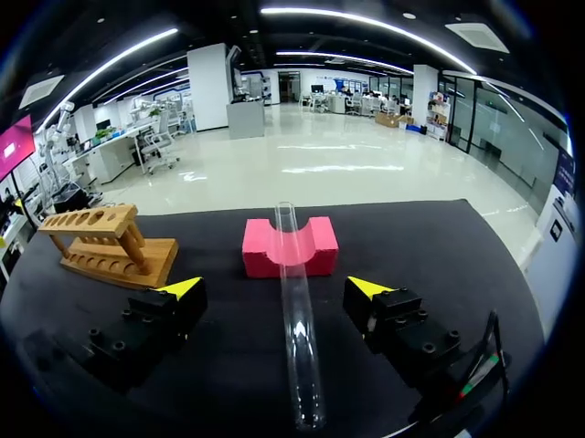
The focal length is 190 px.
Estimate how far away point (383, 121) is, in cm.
458.4
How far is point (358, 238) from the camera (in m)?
0.209
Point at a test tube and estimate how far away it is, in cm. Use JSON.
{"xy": [297, 335], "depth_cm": 12.0}
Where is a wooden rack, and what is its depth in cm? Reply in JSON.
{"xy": [124, 265], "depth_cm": 15.9}
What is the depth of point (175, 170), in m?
2.560
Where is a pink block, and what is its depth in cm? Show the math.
Pixel: (317, 242)
Edges: (242, 249), (337, 246)
Size in pixels = sqrt((337 - 242)**2 + (249 - 246)**2) = 95 px
Real size ~ 7.7 cm
Distance from the camera = focal length * real size / size in pixels = 190 * 7.7 / 95 = 15.4 cm
